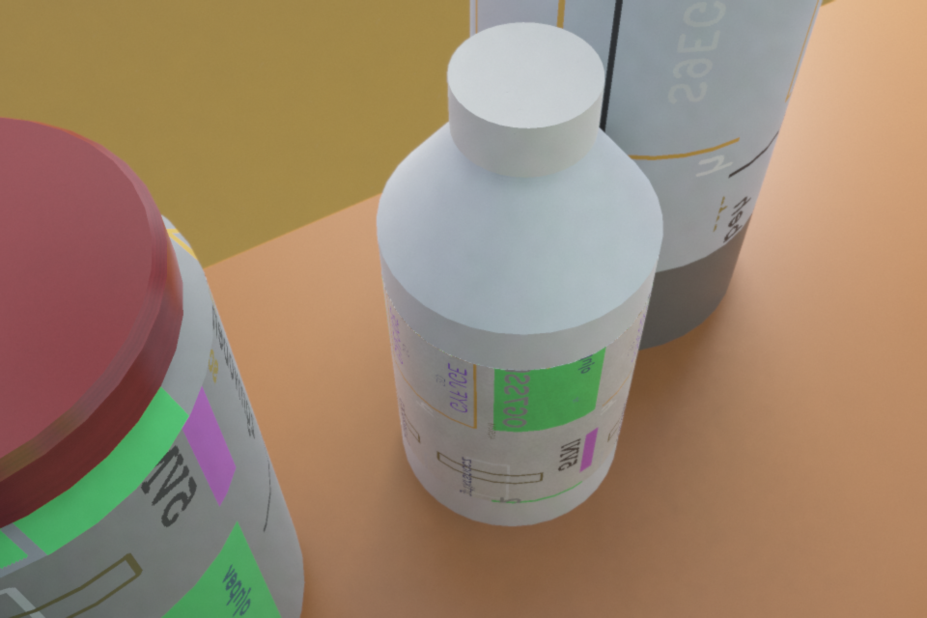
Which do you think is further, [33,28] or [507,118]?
[33,28]

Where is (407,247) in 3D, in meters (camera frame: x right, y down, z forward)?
(-0.012, -0.013, 0.216)

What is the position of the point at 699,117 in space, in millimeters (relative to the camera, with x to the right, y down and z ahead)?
(56, -45, 241)

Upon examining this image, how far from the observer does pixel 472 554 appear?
0.925 ft

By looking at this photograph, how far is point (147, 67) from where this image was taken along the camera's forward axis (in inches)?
69.90

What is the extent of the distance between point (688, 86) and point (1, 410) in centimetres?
15.9

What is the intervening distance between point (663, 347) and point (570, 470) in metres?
0.07

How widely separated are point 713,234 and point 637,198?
0.07 metres

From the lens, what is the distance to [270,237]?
5.069 ft

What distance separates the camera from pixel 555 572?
0.915 feet

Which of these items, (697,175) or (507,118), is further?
(697,175)

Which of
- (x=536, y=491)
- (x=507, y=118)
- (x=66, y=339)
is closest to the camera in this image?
(x=66, y=339)

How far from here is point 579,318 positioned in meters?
0.21

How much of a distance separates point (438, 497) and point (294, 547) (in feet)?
0.16

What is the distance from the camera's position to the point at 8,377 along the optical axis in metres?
0.15

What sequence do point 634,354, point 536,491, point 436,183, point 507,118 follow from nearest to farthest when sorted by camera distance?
1. point 507,118
2. point 436,183
3. point 634,354
4. point 536,491

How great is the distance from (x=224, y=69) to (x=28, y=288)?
1.70 m

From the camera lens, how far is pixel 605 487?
0.963 ft

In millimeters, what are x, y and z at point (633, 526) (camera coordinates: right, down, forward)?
(48, 61, 286)

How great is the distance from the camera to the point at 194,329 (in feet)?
0.58

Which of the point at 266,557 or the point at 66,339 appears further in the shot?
the point at 266,557

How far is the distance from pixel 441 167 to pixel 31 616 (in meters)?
0.11

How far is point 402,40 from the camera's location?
5.935ft
